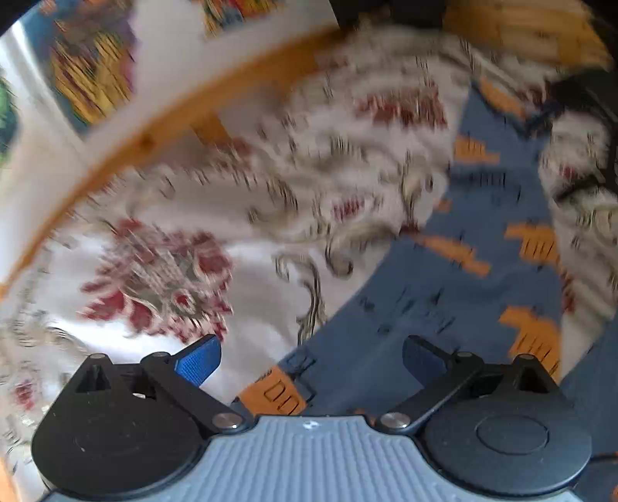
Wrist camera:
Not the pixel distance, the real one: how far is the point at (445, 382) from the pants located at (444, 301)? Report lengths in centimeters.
~13.8 cm
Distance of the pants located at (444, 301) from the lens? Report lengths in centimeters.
~19.8 cm
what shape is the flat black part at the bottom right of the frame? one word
round
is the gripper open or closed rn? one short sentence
The gripper is open.
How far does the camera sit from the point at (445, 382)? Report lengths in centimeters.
~7.4 cm
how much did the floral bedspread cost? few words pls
can't tell from the photo
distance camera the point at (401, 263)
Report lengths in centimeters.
~23.4 cm
